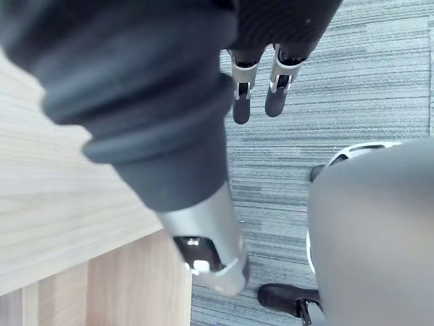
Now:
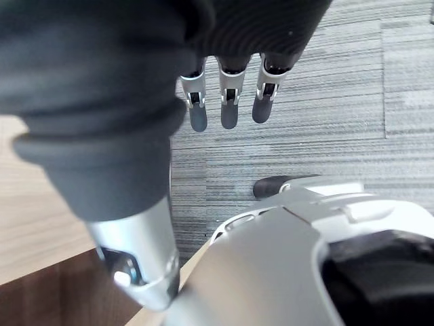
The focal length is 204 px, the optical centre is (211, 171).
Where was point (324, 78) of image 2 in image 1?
[364, 78]
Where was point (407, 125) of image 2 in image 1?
out of view
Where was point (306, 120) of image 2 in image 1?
[343, 122]
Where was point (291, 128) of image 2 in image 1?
[325, 130]
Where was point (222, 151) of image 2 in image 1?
[249, 152]
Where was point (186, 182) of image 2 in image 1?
hidden
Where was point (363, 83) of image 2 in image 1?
[407, 85]
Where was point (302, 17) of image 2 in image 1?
on the gripper
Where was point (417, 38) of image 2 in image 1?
out of view
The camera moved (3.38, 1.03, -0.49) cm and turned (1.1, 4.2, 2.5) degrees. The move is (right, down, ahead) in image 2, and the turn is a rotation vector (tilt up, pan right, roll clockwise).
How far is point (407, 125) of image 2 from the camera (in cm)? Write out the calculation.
Same point in image 1: out of view, so can't triangulate
Estimated depth ≈ 49.5 cm
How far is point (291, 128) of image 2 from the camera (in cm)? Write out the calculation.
Same point in image 1: (325, 130)
Lens distortion: small
Corrected for the turn = (325, 130) rotated by (-1.1, -4.2, -2.5) degrees = (304, 131)
Shift in x = 304 − 291 = 13 px
Pixels from centre = 304 − 211 = 93 px
Depth = (focal length × move right − pixels from centre × move ahead) / shift = (204 × 3.38 − 93 × (-0.49)) / 13 = (689.52 − (-45.57)) / 13 = 735.09 / 13 = 56.5 cm
